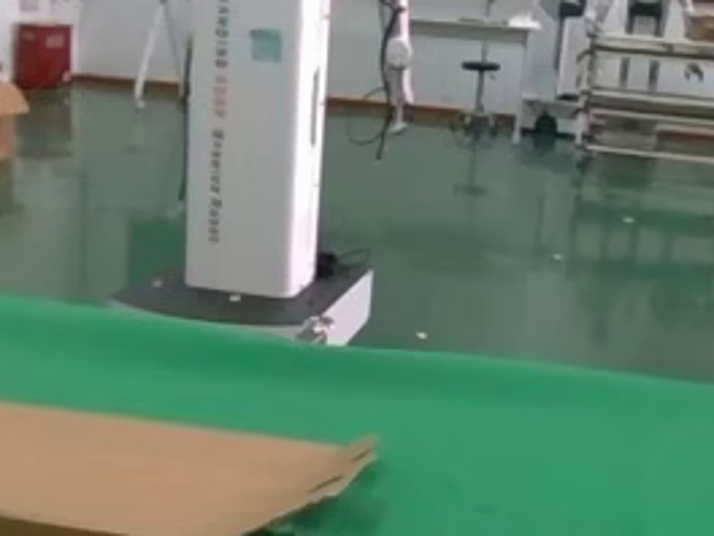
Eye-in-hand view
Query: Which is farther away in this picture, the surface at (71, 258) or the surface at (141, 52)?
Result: The surface at (141, 52).
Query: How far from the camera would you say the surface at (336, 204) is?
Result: 4.81 metres.
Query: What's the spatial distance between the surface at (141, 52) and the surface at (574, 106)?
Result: 2.98 metres.
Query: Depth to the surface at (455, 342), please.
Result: 3.24 metres.
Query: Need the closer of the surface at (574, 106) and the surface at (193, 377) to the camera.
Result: The surface at (193, 377).
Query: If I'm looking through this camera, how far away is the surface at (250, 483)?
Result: 0.56 metres.
